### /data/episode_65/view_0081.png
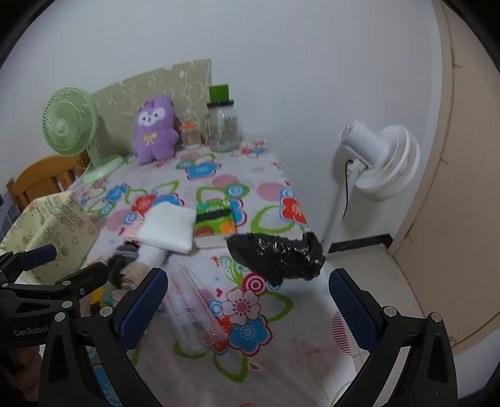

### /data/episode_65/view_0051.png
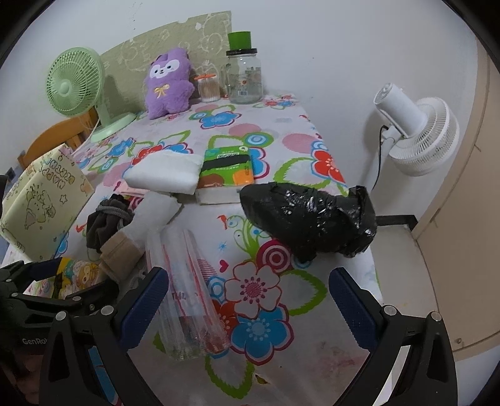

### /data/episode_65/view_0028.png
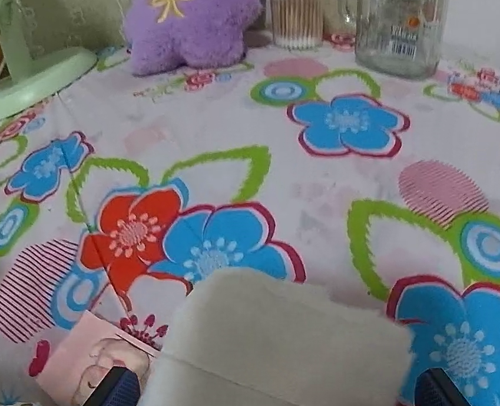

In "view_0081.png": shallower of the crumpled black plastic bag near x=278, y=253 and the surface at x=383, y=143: the crumpled black plastic bag near x=278, y=253
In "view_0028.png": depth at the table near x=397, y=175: 8 inches
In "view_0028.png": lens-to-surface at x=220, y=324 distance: 4 inches
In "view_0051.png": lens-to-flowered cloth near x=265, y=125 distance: 12 inches
